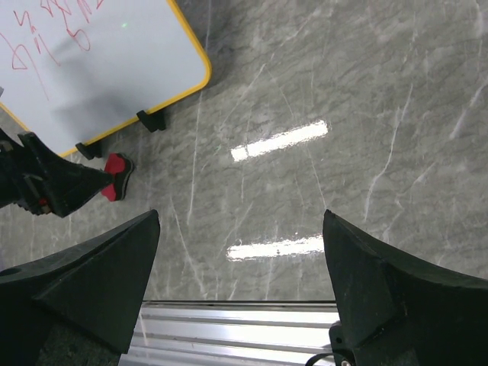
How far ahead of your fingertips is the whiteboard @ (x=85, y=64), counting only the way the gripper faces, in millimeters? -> 258 millimeters
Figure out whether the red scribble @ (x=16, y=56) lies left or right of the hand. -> left
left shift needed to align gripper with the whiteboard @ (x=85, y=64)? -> yes
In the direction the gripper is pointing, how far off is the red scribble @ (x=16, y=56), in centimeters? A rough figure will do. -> 29 centimeters
